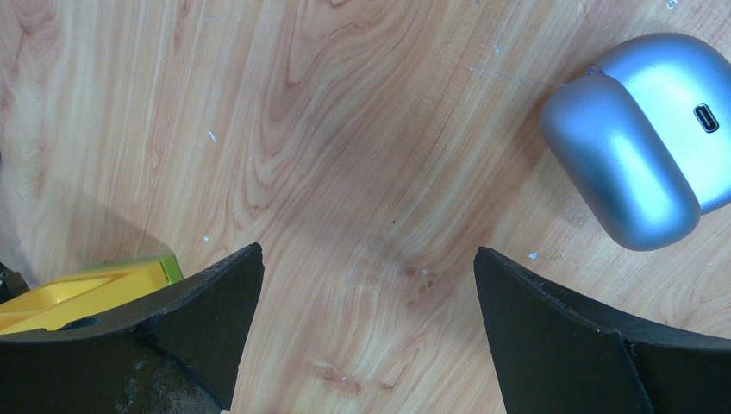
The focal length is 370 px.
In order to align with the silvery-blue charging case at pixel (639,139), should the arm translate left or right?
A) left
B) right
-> B
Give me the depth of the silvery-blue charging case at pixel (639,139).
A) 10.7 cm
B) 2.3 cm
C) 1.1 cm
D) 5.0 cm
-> A
